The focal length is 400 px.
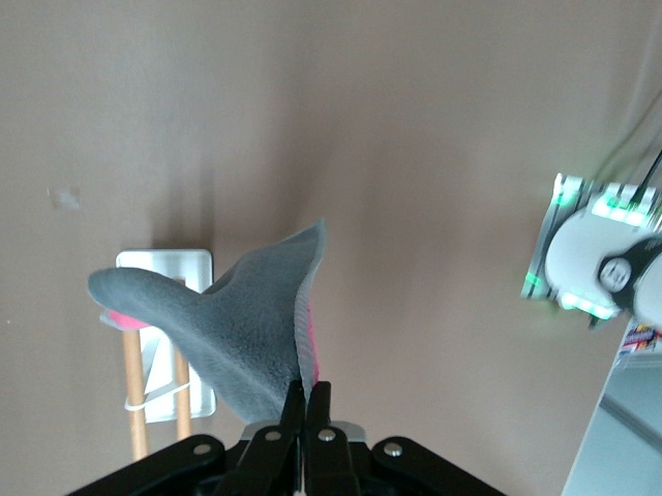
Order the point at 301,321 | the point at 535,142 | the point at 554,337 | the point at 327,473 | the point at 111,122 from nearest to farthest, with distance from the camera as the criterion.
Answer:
the point at 327,473 → the point at 301,321 → the point at 111,122 → the point at 535,142 → the point at 554,337

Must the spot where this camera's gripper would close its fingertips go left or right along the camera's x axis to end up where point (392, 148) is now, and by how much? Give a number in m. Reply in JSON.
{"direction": "right", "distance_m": 0.085}

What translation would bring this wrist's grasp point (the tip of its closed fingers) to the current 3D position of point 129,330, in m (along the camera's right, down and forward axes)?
(-0.178, 0.010, 0.204)

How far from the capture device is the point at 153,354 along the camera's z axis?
479 millimetres

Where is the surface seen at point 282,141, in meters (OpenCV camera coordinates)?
(-0.061, -0.132, 0.475)

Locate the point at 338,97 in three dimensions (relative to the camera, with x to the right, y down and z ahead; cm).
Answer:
(0.5, -18.5, 47.6)

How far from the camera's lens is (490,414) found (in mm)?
709

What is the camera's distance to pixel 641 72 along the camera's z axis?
22.66 inches

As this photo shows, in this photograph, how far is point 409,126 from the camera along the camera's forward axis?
1.671ft

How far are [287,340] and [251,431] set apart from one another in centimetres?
4.7

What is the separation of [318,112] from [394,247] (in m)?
0.21

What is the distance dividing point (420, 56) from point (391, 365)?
43.4 centimetres

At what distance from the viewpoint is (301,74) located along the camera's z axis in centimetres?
45.8

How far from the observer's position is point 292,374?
16.1 cm

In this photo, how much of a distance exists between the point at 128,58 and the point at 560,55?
0.53 metres

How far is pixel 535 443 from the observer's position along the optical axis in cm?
76.6

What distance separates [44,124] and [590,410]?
0.99 meters

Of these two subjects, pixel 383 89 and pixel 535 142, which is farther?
pixel 535 142

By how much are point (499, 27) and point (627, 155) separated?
30.2 cm

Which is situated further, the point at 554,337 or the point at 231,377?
the point at 554,337

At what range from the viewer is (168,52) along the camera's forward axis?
1.372 feet

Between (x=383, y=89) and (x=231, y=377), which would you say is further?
(x=383, y=89)

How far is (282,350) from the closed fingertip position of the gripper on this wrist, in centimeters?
2.4

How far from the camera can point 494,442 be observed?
73.4 cm

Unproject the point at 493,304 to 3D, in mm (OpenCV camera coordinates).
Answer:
(253, 82, 633)

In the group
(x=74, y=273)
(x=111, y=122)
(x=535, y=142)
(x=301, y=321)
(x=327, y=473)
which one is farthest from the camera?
(x=535, y=142)

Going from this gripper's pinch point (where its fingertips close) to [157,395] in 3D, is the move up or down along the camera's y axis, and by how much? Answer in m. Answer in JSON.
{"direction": "down", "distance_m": 0.084}
